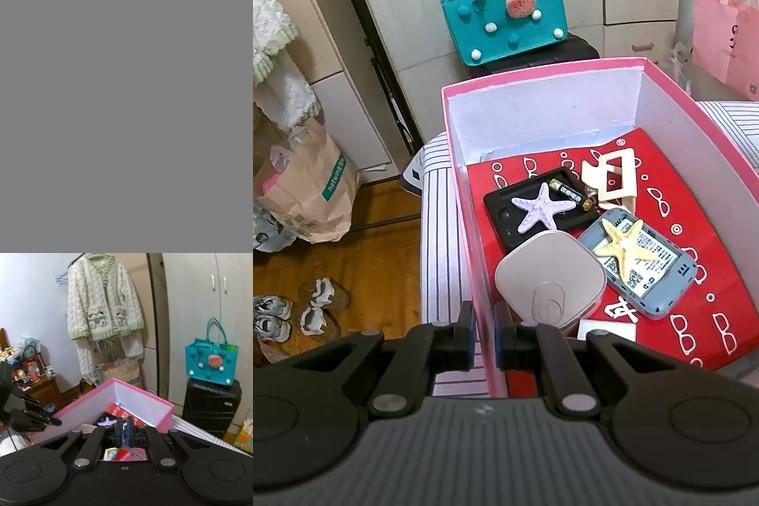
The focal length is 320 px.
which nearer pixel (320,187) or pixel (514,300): pixel (514,300)
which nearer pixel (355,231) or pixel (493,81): pixel (493,81)
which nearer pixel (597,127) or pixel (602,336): pixel (602,336)
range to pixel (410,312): 0.979 m
